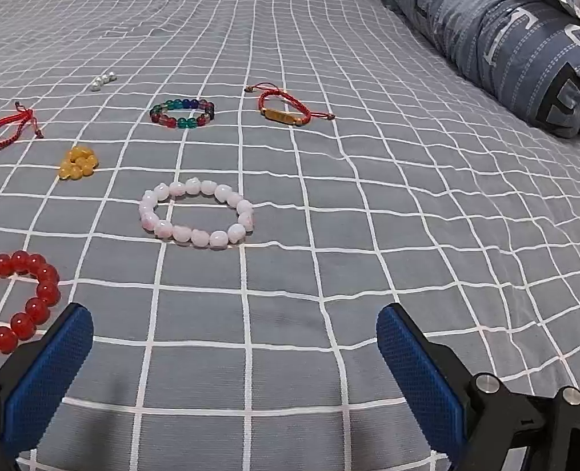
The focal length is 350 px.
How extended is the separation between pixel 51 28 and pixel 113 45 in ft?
0.968

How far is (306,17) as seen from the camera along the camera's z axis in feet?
2.550

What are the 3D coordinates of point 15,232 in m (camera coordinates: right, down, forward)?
(-0.190, 0.001, 0.192)

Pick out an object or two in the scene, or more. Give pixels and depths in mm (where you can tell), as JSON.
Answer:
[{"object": "folded blue quilt", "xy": [510, 33], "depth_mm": 483}, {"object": "red bead bracelet", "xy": [7, 303]}, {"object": "pale pink bead bracelet", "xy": [196, 213]}, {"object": "multicoloured bead bracelet", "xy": [182, 112]}, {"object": "bed", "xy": [344, 239], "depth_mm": 246}]

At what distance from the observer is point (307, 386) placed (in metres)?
0.165

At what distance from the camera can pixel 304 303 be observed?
204mm

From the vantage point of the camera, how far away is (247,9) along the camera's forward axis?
755 mm

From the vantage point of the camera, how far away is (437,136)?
381 mm

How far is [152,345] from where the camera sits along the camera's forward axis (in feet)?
0.533

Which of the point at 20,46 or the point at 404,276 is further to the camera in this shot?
the point at 20,46

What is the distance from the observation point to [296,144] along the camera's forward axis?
1.035ft

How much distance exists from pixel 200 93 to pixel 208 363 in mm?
314

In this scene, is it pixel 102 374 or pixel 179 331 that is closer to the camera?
pixel 102 374

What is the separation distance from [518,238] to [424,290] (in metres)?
0.144

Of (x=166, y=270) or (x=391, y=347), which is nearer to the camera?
(x=391, y=347)

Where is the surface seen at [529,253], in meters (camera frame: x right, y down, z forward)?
(0.224, 0.020, 0.272)

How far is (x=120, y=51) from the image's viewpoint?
1.556ft

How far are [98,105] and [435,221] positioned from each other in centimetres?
35.5
